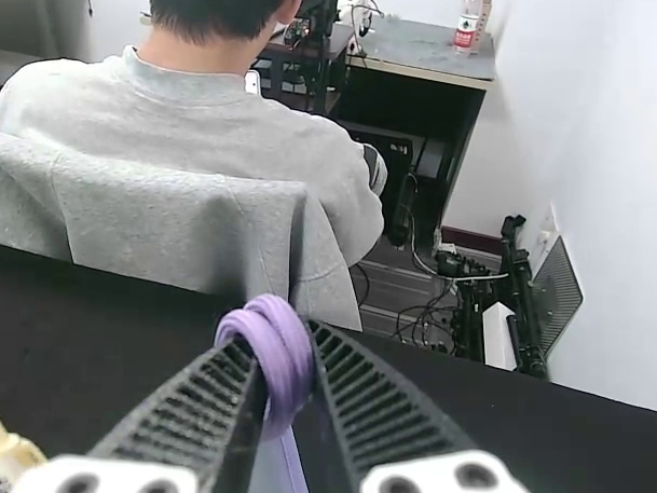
The distance from the camera to the point at <372, 101> is 179.6 centimeters.
The estimated depth of the point at <89, 437> from the camera is 42.8 centimeters.
From the camera's viewpoint, the closer of the point at <168, 141> and the point at <474, 316> is the point at <168, 141>.
From where the picture was taken, the point at <310, 121> is about 59.7 centimeters away.
The distance between the lens and the point at <405, 46> is 160.6 centimeters.
The z-distance from the camera to the point at <87, 395> is 45.9 centimeters.
